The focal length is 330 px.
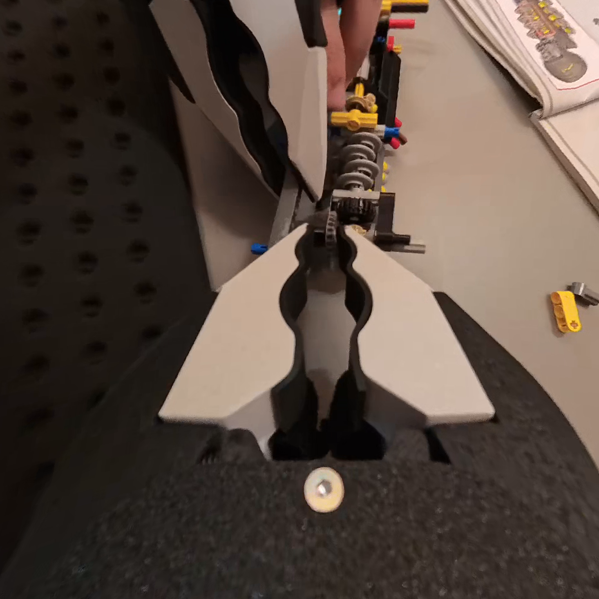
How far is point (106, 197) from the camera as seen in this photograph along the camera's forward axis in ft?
0.57

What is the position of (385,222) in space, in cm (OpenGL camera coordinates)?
(4.1, 3.7, -14.9)

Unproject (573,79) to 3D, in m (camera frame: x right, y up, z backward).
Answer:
(0.188, 0.151, -0.191)

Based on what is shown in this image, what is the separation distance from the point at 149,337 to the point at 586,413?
22.8cm

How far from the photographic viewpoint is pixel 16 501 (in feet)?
0.50

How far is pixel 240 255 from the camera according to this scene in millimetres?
189

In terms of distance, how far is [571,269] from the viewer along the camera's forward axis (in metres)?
0.18

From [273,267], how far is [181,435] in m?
0.06

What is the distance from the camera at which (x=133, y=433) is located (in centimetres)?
6.7

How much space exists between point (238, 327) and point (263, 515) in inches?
1.73

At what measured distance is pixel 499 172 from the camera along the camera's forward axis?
0.20 m

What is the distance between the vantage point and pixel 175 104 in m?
0.20

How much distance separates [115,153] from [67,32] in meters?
0.09

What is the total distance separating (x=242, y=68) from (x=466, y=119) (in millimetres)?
151

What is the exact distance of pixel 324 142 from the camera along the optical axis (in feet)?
0.46

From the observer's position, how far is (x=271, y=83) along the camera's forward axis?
0.12 meters

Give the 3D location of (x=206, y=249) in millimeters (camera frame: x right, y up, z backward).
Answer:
(-51, 30, -190)

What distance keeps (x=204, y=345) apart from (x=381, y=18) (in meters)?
0.21
